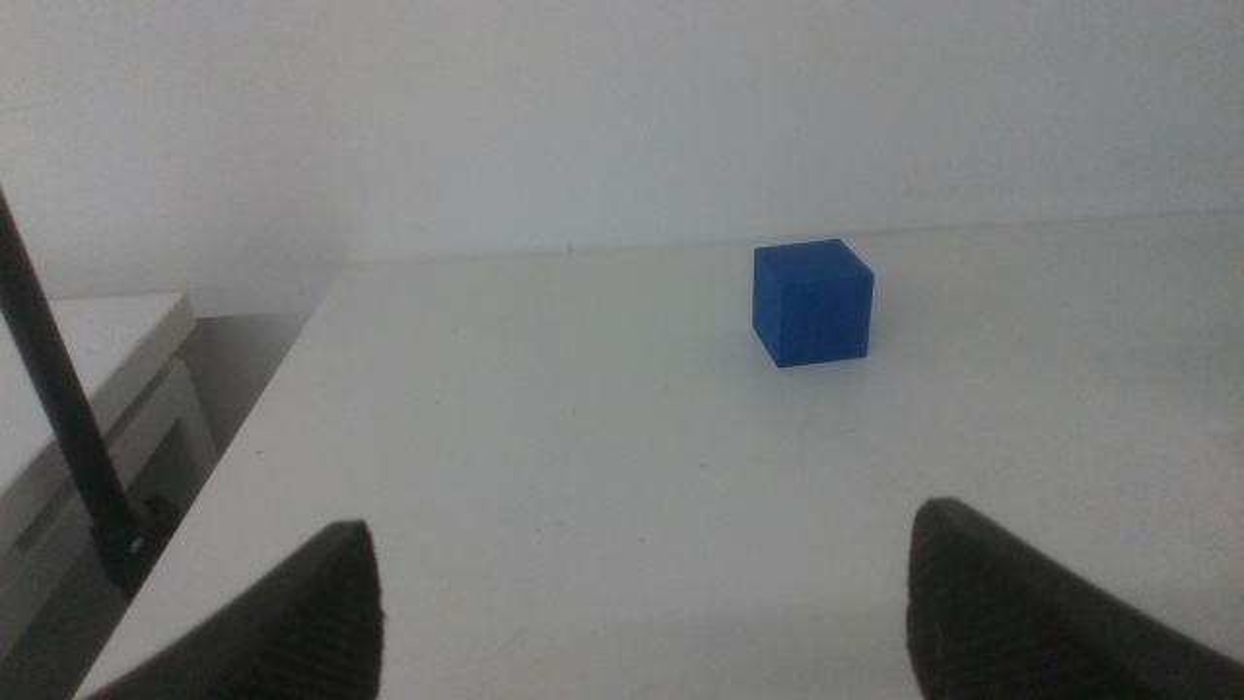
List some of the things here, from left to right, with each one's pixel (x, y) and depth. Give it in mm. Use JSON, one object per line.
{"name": "black pole", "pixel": [129, 549], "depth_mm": 479}
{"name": "blue cube", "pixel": [811, 302], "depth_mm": 464}

